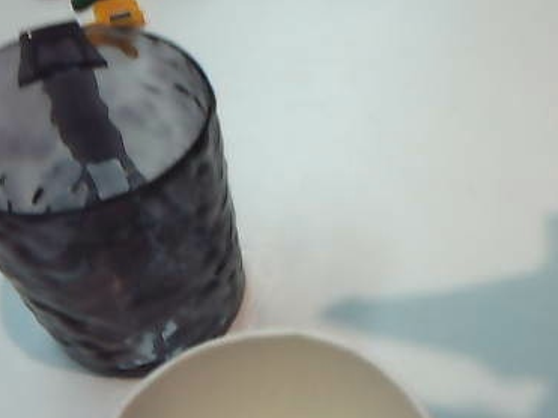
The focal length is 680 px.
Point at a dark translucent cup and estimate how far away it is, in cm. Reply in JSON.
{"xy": [74, 146], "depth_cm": 24.4}
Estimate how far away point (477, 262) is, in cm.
28.0
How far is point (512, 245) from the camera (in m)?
0.286
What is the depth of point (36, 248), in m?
0.178
